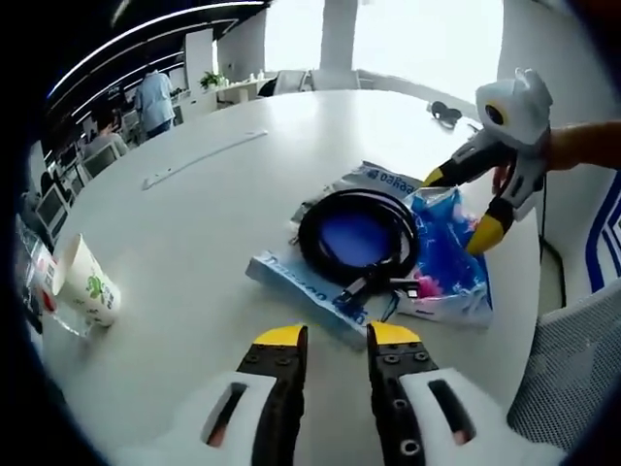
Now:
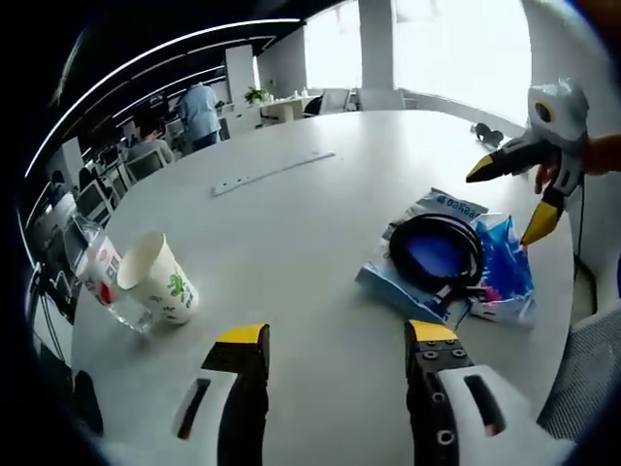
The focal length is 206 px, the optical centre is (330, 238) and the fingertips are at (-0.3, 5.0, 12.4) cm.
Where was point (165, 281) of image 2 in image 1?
[83, 283]
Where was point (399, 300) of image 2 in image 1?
[295, 297]
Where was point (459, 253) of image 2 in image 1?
[386, 235]
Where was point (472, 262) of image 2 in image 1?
[403, 245]
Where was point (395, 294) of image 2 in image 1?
[290, 290]
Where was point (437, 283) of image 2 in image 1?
[351, 275]
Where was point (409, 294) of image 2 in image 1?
[311, 290]
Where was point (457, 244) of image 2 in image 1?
[385, 224]
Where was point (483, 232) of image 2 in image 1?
[422, 210]
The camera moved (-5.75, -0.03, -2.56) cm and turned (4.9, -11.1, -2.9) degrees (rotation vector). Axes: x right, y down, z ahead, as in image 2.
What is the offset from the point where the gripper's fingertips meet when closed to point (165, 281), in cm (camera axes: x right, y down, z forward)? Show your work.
In image 1: (83, 283)
Lens distortion: too large to triangulate
Depth by eye ~ 13.3 cm
Right of the camera ~ -14.4 cm
Down from the camera ~ 3.7 cm
Offset = (right, down, depth) - fingertips = (-14.4, 3.7, 13.3) - (-0.3, 5.0, 12.4) = (-14.1, -1.3, 0.9) cm
Between the fingers? no
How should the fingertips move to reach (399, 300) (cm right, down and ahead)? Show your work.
In image 1: (295, 297)
Lens distortion: small
Corrected for the turn = (295, 297) rotated by (-4.9, 11.1, 2.9) degrees = (331, 315)
Disparity in x = 331 - 399 = -68 px
Pixels from centre = 331 - 330 = 1 px
Depth = (focal length * move right - pixels from centre * move ahead) / disparity = (206 * (-5.75) - 1 * (-2.56)) / (-68) = (-1184.5 - (-2.56)) / (-68) = -1181.94 / (-68) = 17.4 cm
Right of the camera ~ 6.2 cm
Down from the camera ~ 5.6 cm
Offset = (right, down, depth) - fingertips = (6.2, 5.6, 17.4) - (-0.3, 5.0, 12.4) = (6.5, 0.6, 5.0) cm
Between the fingers? no
